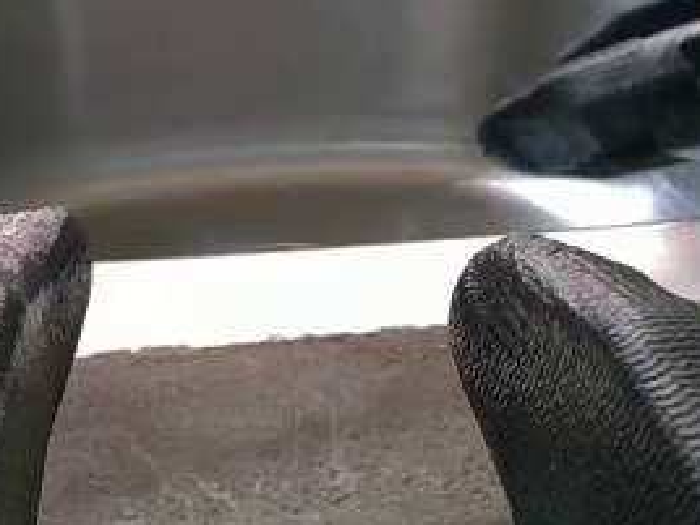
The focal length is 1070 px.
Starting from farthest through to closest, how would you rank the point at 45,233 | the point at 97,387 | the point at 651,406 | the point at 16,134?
the point at 16,134 → the point at 97,387 → the point at 45,233 → the point at 651,406

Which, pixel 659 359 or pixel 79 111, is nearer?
pixel 659 359

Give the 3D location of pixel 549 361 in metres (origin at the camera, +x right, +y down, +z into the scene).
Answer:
(0.016, 0.008, 0.089)

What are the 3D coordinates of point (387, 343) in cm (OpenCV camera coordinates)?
(0.5, 1.0, 14.2)

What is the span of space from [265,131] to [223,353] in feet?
1.56

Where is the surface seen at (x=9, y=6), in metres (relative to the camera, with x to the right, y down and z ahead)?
(-0.174, -0.131, 0.518)

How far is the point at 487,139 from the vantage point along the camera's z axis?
0.26 m

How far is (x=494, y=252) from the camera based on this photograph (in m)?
0.10

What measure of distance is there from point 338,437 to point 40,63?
46.3cm

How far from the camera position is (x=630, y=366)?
0.252 ft

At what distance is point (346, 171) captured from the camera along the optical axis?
59.9 cm

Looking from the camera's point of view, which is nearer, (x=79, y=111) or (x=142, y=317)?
(x=142, y=317)

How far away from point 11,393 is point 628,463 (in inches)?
1.64

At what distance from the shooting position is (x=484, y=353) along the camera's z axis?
0.11 metres

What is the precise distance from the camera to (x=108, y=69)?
0.56 metres

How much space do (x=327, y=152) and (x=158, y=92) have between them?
0.335 ft

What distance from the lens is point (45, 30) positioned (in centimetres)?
53.7

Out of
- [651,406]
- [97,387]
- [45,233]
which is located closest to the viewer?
[651,406]

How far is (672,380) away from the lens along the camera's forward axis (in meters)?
0.07

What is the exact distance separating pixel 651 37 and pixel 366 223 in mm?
353

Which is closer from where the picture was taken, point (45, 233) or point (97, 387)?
point (45, 233)

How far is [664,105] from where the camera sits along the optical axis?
0.22m

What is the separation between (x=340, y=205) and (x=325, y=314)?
17.27 inches
